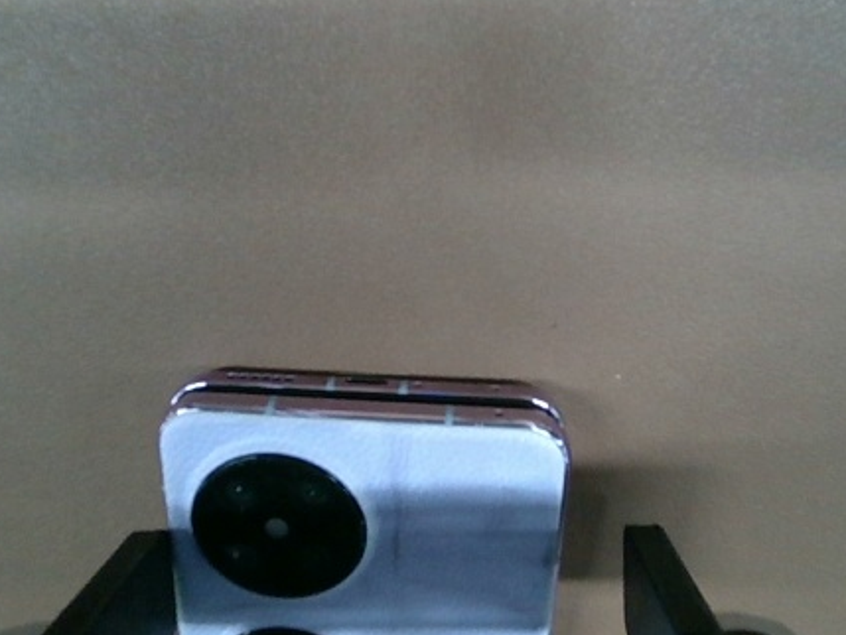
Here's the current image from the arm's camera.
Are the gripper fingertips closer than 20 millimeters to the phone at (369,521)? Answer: no
